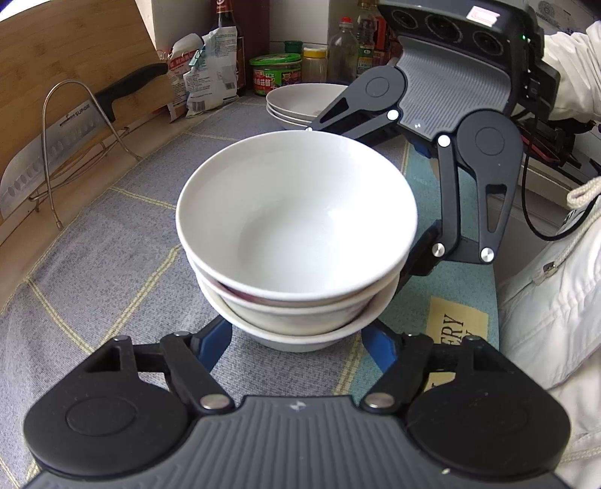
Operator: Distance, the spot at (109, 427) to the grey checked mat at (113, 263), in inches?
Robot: Just about 7.7in.
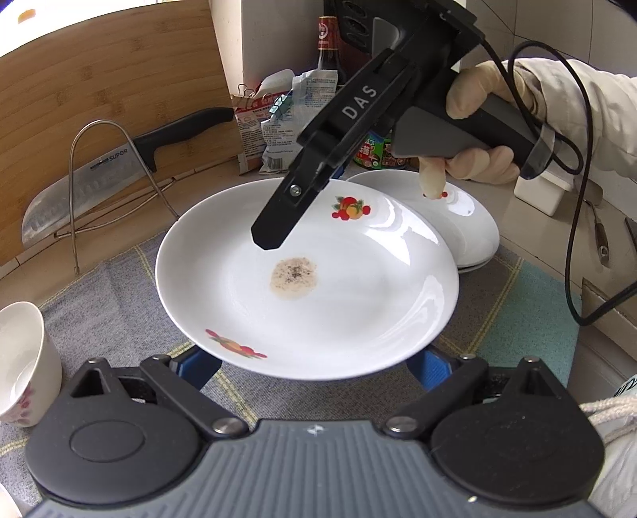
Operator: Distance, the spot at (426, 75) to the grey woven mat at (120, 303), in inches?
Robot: Just about 11.6in.
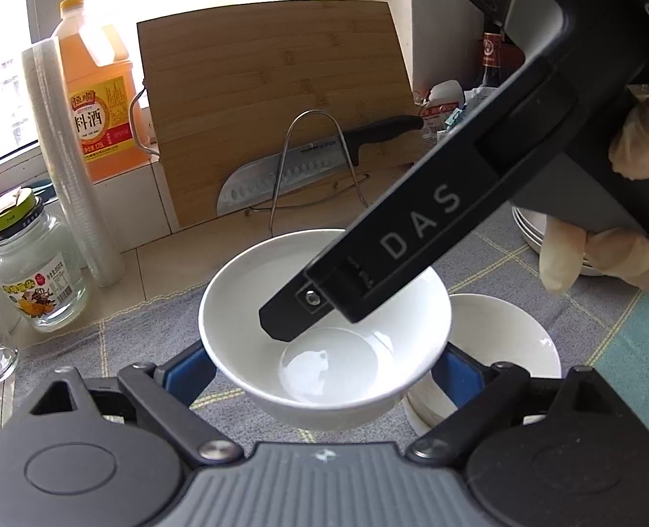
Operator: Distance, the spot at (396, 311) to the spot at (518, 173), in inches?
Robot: Just about 4.6in.
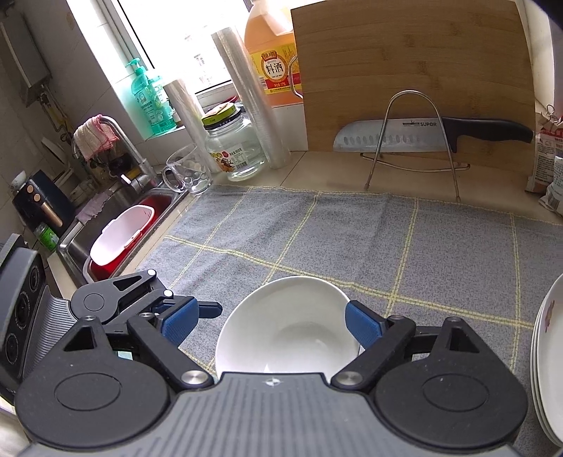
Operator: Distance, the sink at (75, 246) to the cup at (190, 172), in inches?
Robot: Just about 26.8in.
